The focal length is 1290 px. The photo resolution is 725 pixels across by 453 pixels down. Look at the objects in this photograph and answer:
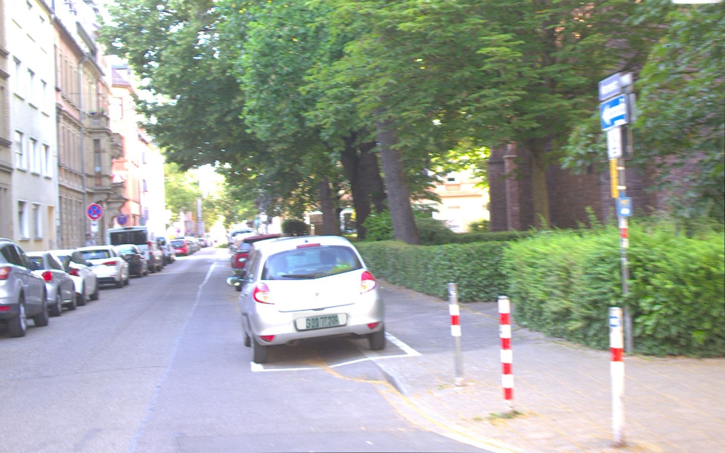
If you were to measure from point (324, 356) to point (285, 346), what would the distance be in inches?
23.9

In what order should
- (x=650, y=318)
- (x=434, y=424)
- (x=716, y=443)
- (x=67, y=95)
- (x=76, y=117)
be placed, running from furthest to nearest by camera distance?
(x=76, y=117) → (x=67, y=95) → (x=650, y=318) → (x=434, y=424) → (x=716, y=443)

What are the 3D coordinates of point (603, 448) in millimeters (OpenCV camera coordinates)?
(1729, 1600, 9197)

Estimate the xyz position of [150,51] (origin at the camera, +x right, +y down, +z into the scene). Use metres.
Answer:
(-8.45, -6.85, 52.20)

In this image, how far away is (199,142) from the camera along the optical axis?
178 feet

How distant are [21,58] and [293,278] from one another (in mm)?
35035

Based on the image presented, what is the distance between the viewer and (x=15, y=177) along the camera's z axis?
45.8 meters

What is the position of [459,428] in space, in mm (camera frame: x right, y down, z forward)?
(800, 1651, 10404)

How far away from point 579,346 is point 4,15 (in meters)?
35.1

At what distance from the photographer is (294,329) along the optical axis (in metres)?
15.6

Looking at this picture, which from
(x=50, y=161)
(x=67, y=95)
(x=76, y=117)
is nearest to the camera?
(x=50, y=161)

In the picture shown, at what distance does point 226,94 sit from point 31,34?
10828mm

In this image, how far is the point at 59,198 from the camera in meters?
56.7

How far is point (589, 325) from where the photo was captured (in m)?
14.7

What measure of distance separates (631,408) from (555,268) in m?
5.36

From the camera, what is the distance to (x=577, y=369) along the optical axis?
12.8 m

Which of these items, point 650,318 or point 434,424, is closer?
point 434,424

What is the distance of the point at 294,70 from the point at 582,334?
15087 mm

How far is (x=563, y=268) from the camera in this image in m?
15.6

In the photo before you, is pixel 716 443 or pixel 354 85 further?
pixel 354 85

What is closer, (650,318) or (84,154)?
(650,318)

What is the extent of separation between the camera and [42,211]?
51360 millimetres

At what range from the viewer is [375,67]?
26.8 m
